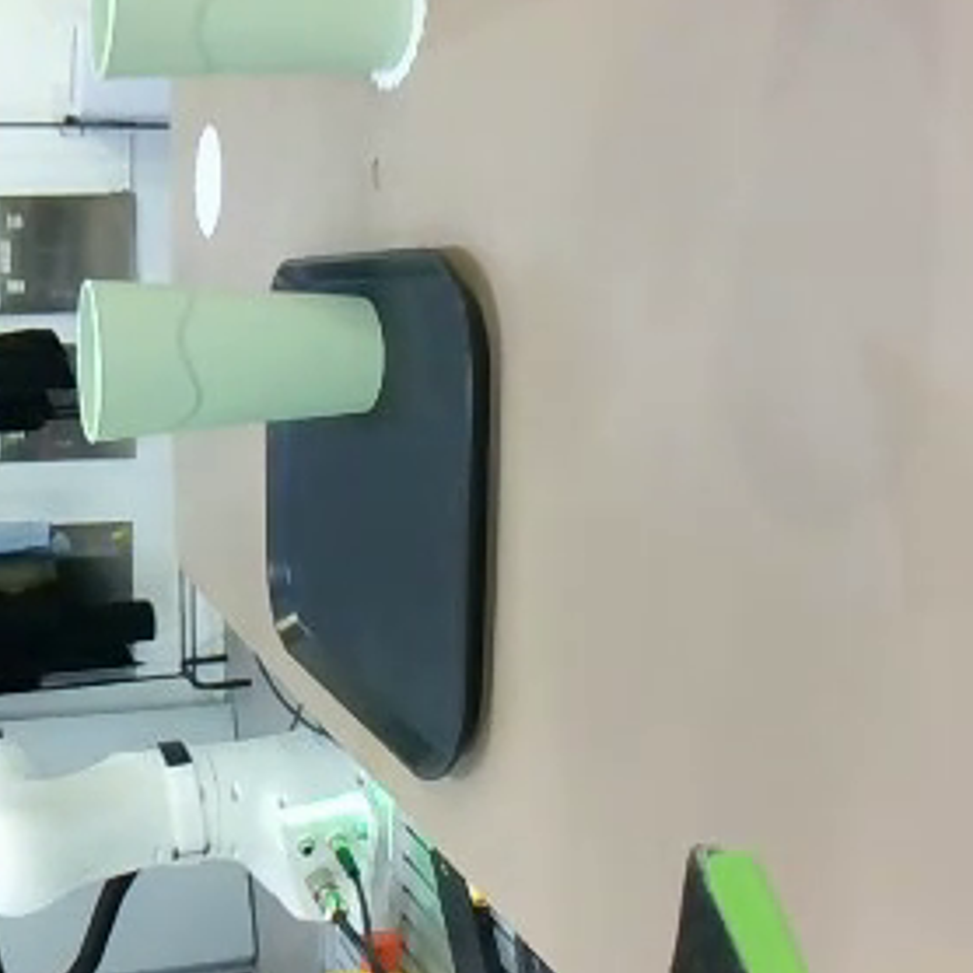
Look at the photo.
<question>How wide is the cup, for grasping purposes? Roughly is fine.</question>
<answer>7cm.</answer>
<question>how big is the cup lengthwise
Roughly is fine.</question>
<answer>17cm.</answer>
<question>Find the depth of the cup. Roughly is fine.</question>
<answer>65cm.</answer>
